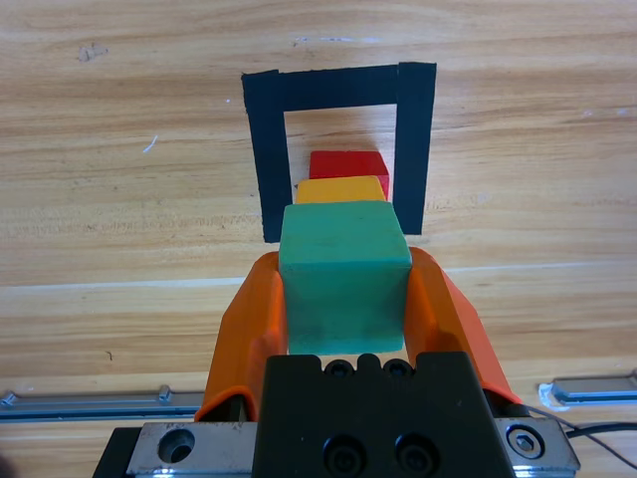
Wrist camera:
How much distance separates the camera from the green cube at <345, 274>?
12 cm

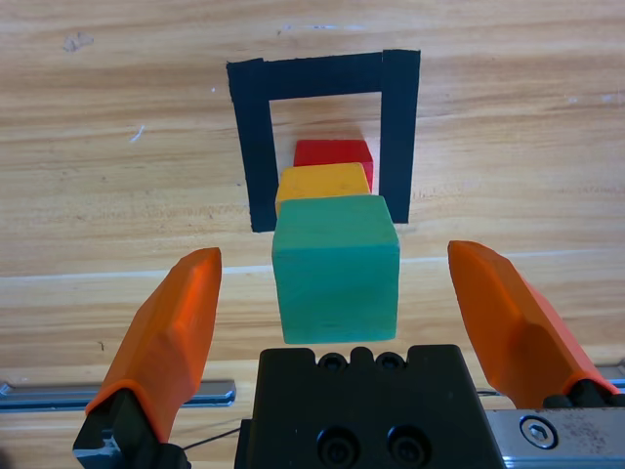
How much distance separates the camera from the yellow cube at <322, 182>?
17 cm

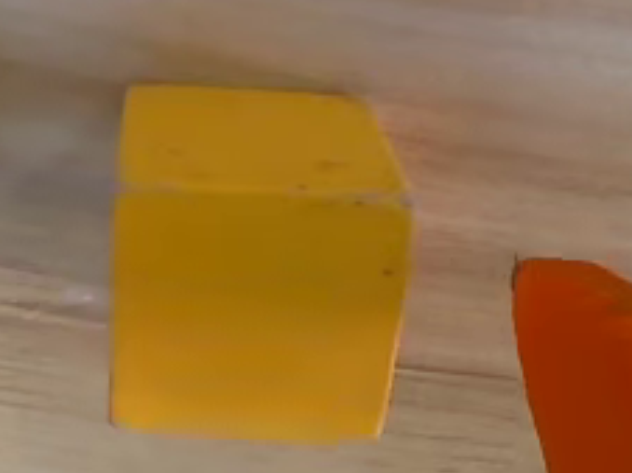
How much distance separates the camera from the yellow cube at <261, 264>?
14 cm

